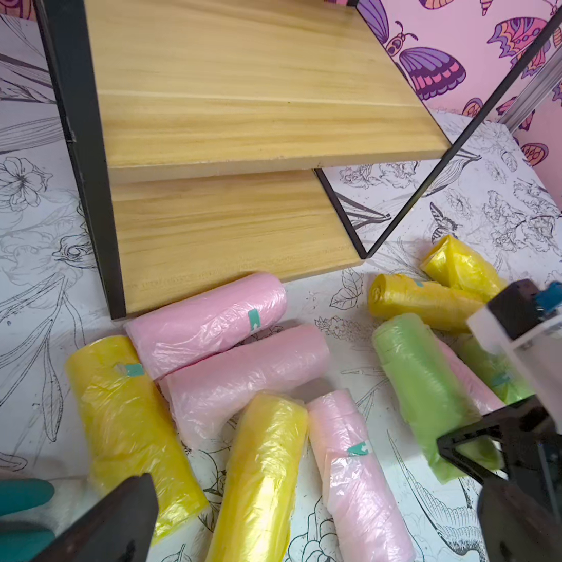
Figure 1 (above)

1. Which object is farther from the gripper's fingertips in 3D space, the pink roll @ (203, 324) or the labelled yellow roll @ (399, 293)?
The labelled yellow roll
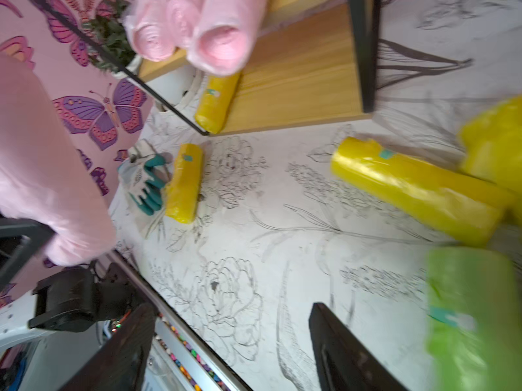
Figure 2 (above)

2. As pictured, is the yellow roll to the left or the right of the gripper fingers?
Right
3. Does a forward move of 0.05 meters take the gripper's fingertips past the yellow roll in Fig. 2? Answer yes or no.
No
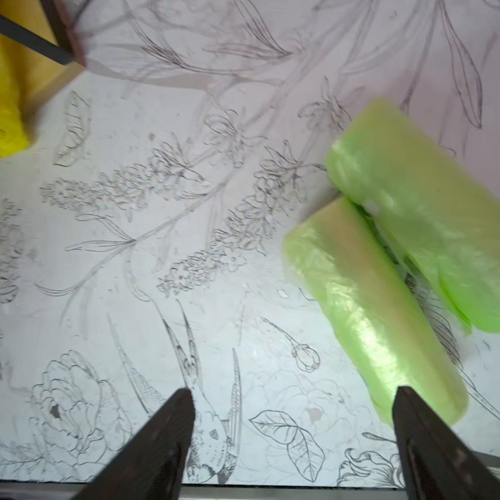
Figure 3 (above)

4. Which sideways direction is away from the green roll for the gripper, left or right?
Left
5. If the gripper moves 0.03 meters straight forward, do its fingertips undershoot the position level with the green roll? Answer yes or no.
Yes
